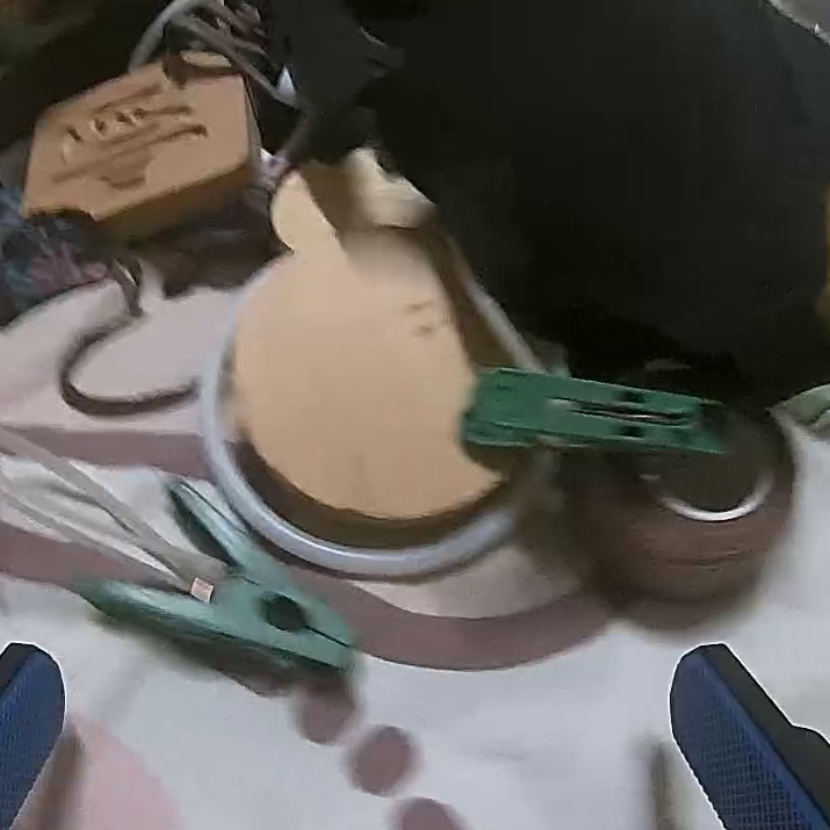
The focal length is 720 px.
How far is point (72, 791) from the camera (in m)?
0.114
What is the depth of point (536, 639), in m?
0.137
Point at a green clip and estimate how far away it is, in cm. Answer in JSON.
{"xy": [517, 408], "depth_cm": 11.7}
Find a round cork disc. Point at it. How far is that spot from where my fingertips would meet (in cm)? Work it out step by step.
Where the fingertips would meet: pixel (378, 640), depth ~ 12.9 cm
Round cork disc: pixel (349, 366), depth ~ 14.7 cm
Forward = object depth - fingertip depth = 14.7 - 12.9 = 1.8 cm
Right of the fingertips ~ -0.6 cm
Down from the fingertips ~ -5.2 cm
Total distance = sqrt(forward**2 + right**2 + down**2) = sqrt(1.8**2 + (-0.6)**2 + (-5.2)**2) = 5.5 cm
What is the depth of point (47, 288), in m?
0.184
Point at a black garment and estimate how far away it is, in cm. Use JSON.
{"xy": [620, 130], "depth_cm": 12.0}
